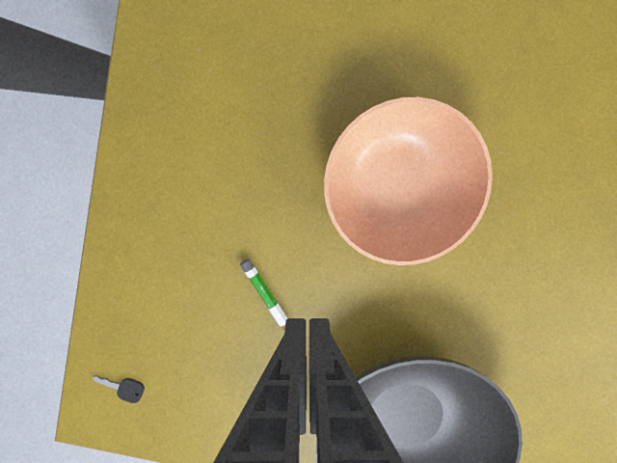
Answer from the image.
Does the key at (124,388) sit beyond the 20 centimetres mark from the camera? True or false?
true
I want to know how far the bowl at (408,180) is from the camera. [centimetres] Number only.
36.1
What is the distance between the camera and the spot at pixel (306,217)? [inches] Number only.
14.6
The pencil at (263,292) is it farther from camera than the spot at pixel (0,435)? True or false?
false
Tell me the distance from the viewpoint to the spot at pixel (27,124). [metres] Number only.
1.125
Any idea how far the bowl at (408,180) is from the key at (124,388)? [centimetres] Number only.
32.6
